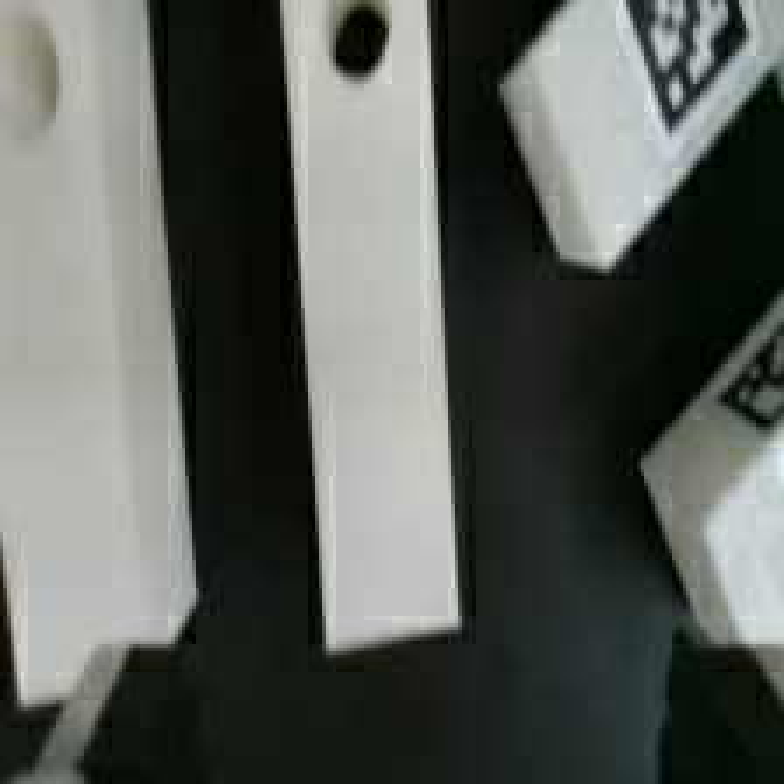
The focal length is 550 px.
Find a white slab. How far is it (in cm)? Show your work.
Position in the image: (362, 148)
Opposite edges: (307, 326), (443, 316)
Size in pixels = sqrt((443 - 307)^2 + (326 - 316)^2) = 136 px
Physical size ≈ 2.9 cm
Depth = focal length * physical size / size in pixels = 550 * 2.9 / 136 = 11.7 cm
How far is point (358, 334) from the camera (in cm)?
11.8
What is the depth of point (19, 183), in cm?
11.7
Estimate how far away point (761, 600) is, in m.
0.127
